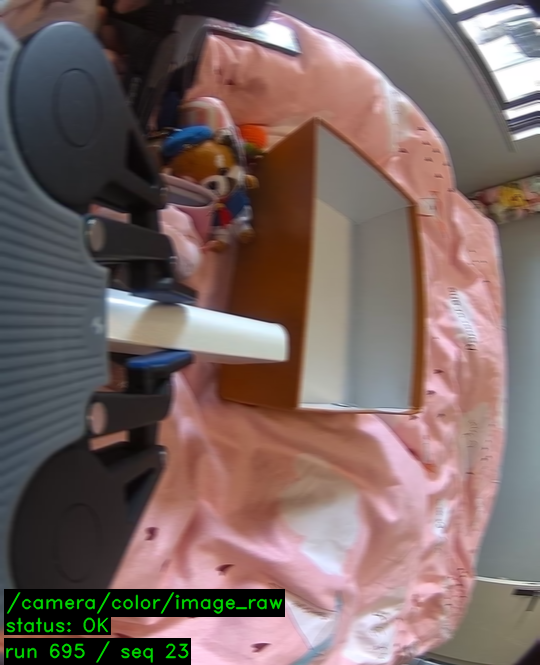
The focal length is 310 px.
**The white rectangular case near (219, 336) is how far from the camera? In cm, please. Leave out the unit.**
14.1

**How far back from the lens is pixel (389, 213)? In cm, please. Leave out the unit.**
42.9

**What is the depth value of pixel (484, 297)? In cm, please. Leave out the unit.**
68.4

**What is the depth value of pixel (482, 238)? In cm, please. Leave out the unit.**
92.2

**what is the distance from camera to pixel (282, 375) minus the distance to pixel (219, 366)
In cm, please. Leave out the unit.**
-8.1

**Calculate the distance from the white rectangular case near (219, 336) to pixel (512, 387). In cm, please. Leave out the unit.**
205.3

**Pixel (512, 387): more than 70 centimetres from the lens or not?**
yes

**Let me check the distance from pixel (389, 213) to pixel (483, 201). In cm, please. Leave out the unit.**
193.9

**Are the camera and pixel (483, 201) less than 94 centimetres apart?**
no

